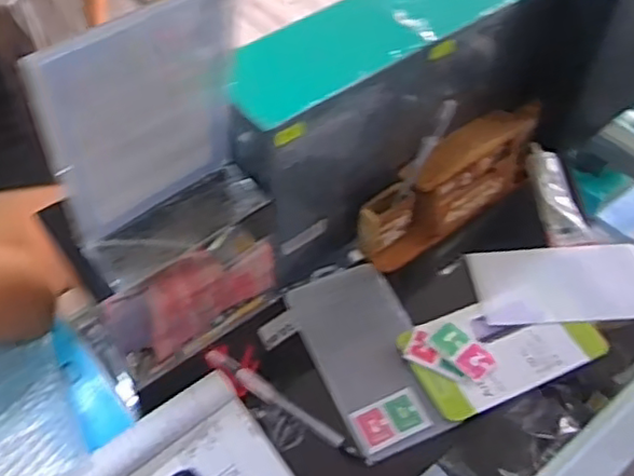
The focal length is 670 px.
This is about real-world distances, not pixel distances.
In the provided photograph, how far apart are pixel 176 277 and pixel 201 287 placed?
24mm

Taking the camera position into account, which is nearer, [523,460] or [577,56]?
[577,56]

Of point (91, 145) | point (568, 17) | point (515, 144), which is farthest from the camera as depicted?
point (515, 144)

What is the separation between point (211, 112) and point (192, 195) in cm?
6.7

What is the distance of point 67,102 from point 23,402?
26.0cm

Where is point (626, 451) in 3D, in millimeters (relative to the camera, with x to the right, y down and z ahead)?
(240, 165, 534)

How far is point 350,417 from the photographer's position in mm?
529

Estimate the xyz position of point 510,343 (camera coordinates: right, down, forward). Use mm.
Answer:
(162, 88, 570)

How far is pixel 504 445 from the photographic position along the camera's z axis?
2.351ft

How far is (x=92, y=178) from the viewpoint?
422 millimetres

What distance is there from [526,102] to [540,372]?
0.897 ft

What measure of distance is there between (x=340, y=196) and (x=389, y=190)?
45mm

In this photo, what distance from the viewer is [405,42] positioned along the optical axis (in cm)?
53.5

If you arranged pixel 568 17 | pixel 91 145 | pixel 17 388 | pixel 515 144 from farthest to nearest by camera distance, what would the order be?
pixel 515 144
pixel 568 17
pixel 17 388
pixel 91 145

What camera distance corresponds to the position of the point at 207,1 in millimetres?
367

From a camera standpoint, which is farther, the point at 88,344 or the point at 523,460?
the point at 523,460

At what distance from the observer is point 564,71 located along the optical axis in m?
0.636

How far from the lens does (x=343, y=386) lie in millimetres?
554

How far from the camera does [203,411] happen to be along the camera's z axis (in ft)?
1.653

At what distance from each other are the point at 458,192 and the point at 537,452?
30.7 centimetres

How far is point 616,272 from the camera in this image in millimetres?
614

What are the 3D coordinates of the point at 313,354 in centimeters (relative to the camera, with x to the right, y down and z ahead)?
(-0.3, 9.8, 56.8)

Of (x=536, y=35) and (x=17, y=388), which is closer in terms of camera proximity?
(x=17, y=388)
